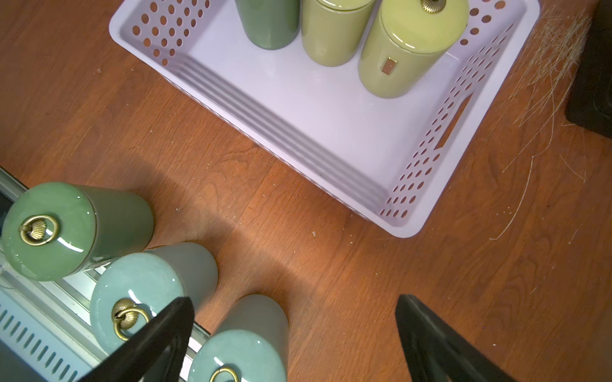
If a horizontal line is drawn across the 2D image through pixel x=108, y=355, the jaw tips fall above it.
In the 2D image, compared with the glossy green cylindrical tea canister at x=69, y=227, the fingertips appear lower.
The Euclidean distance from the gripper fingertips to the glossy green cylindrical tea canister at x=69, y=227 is 20.5 cm.
